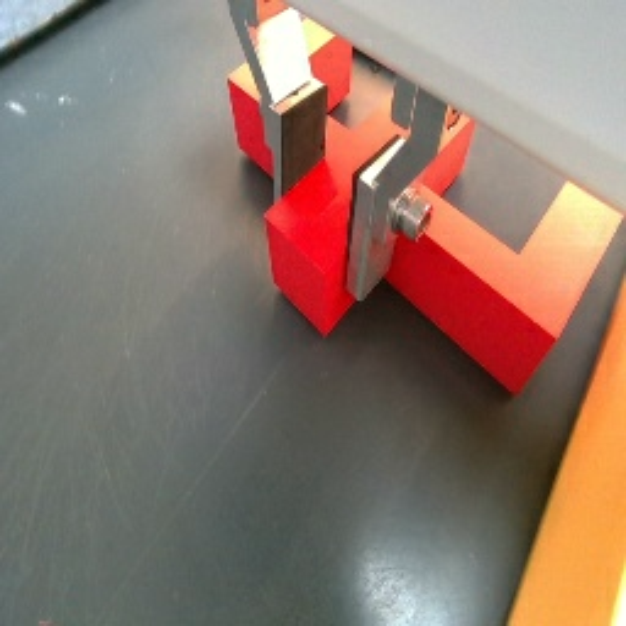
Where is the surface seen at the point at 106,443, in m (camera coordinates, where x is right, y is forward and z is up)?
(-0.073, 0.139, -0.035)

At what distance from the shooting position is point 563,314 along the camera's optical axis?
123 millimetres

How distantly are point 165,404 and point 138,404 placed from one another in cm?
1.0

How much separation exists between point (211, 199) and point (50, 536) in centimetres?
12.4

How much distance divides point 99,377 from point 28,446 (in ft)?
0.096

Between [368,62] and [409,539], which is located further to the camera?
[368,62]

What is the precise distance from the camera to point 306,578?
11.7 cm

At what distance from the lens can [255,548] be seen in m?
0.122

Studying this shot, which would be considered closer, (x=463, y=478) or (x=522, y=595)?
(x=522, y=595)

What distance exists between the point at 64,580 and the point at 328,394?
97 mm

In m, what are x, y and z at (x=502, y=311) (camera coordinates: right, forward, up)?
(0.067, 0.130, 0.001)

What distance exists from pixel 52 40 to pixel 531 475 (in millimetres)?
342

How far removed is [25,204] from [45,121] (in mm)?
54

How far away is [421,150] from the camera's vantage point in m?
0.103

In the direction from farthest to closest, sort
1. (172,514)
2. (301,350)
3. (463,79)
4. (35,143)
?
(35,143) → (301,350) → (172,514) → (463,79)

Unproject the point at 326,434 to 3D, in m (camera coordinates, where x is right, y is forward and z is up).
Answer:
(0.007, 0.137, -0.032)

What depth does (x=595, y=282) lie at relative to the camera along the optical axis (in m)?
0.159

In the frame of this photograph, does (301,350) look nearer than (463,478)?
No

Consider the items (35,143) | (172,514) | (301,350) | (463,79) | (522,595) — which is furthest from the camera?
(35,143)

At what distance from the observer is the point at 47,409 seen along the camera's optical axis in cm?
14.6

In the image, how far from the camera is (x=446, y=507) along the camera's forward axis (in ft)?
0.408

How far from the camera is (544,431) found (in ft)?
0.437

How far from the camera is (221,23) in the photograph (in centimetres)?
26.6
